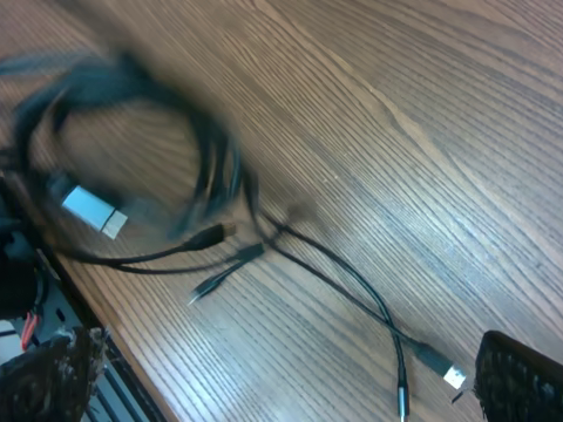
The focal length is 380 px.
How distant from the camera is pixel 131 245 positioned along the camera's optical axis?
16.28 inches

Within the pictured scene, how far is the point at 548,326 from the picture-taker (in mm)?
292

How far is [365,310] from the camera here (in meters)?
0.334

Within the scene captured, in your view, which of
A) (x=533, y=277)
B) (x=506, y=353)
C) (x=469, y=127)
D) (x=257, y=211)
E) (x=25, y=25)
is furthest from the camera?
(x=25, y=25)

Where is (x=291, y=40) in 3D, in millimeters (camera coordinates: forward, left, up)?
(388, -10, 175)

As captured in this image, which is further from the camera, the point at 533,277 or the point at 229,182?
the point at 229,182

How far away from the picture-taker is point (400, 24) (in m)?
0.356

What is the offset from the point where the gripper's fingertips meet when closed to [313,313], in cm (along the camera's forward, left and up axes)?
(25.2, -2.7, -5.9)

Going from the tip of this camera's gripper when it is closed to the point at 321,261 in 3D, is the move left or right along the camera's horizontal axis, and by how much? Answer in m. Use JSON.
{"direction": "right", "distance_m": 0.035}

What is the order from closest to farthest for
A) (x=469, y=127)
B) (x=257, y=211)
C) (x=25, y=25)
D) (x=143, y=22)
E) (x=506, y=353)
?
(x=506, y=353)
(x=469, y=127)
(x=257, y=211)
(x=143, y=22)
(x=25, y=25)

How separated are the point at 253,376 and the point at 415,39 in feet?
1.151

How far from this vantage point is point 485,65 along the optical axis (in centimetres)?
32.9

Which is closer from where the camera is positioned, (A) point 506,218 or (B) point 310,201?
(A) point 506,218

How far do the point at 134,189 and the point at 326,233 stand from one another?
0.219m

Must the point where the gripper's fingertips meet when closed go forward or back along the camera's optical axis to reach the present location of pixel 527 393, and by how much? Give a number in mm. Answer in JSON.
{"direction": "back", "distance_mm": 20}

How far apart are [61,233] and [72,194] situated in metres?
0.047

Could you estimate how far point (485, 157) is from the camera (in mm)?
320

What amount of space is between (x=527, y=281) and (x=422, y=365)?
109mm

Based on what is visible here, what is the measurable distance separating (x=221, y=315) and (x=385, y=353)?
0.157m

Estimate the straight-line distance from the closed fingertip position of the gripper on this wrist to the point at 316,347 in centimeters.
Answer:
26.5

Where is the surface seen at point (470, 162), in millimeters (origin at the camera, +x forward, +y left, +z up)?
(323, -164, 42)

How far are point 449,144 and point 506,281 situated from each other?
0.408ft

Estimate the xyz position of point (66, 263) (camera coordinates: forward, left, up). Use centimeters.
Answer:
(43.6, 24.3, -5.9)

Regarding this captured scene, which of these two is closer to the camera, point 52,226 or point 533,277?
point 533,277

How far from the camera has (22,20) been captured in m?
0.506

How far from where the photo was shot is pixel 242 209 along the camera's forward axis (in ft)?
1.248

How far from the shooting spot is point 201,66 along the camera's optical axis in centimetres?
41.6
